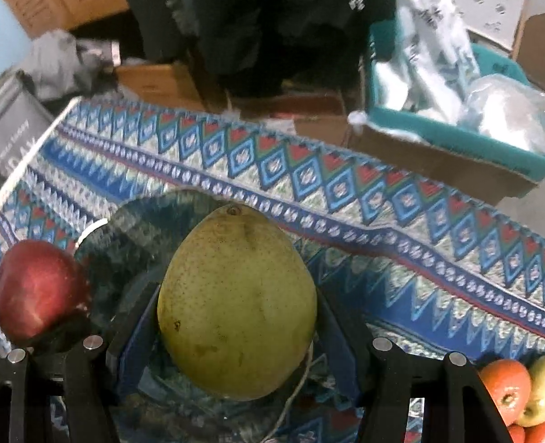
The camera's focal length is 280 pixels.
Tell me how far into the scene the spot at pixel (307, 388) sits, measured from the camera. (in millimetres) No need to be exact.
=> 178 mm
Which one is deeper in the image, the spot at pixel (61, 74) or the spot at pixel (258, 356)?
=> The spot at pixel (61, 74)
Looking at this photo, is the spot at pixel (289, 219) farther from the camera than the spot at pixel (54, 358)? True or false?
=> True
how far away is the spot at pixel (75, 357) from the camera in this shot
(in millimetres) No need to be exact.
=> 56 mm
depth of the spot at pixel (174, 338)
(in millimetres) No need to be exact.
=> 85 mm
